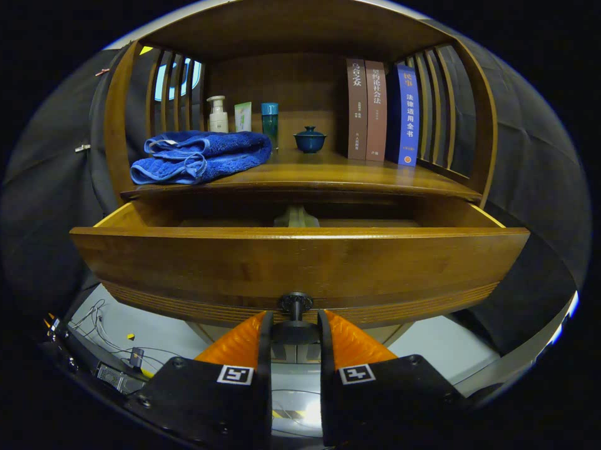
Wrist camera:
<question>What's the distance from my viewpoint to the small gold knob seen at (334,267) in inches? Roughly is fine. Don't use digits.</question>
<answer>no small gold knob visible</answer>
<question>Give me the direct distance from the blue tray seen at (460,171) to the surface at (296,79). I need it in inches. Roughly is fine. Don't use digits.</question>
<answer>can't see any blue tray</answer>
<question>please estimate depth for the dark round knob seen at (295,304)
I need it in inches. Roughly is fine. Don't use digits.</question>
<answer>five inches</answer>
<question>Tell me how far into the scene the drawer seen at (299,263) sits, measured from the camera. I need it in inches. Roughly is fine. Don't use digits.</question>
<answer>five inches</answer>
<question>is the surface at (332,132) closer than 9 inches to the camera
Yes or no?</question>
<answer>no</answer>
